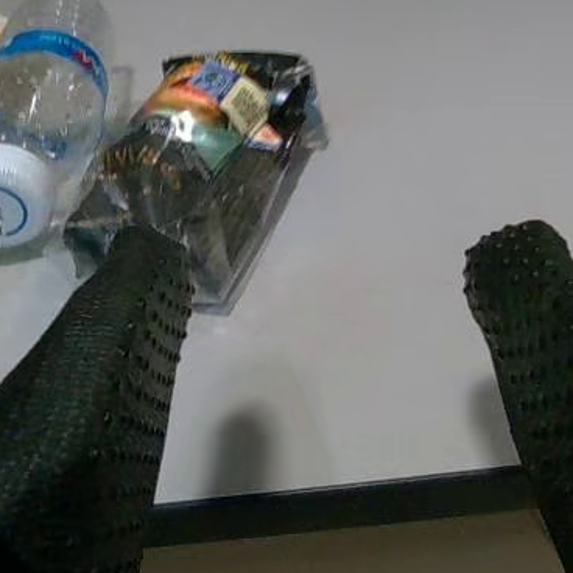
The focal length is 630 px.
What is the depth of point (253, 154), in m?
0.206
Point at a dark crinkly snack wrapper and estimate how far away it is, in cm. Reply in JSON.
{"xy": [206, 164], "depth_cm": 19.4}
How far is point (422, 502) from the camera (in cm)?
13.5
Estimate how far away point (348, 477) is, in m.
0.127
